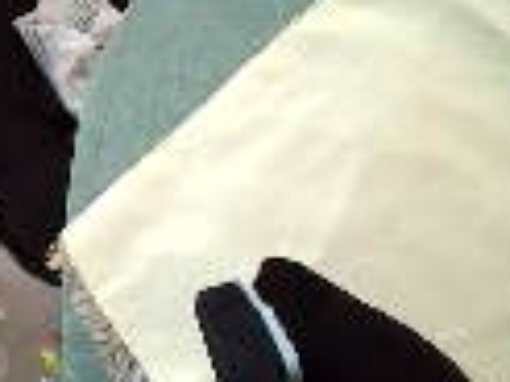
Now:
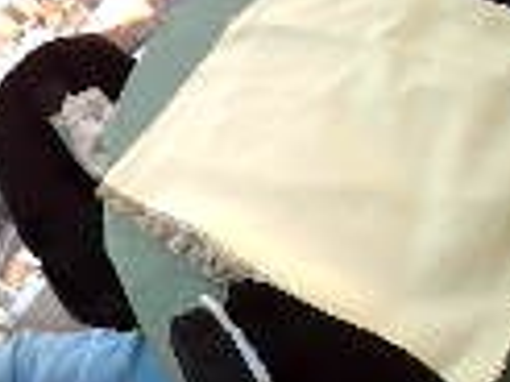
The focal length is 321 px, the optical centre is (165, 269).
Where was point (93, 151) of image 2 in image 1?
[74, 76]
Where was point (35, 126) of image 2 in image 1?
out of view
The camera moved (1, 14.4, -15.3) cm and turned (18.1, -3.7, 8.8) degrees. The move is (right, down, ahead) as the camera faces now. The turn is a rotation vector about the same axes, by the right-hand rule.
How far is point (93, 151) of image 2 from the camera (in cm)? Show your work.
Same point in image 1: (74, 76)
Lens distortion: too large to triangulate
Depth by eye ≈ 73.9 cm
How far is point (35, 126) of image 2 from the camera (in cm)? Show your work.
Same point in image 1: out of view, so can't triangulate
Depth by eye ≈ 63.7 cm
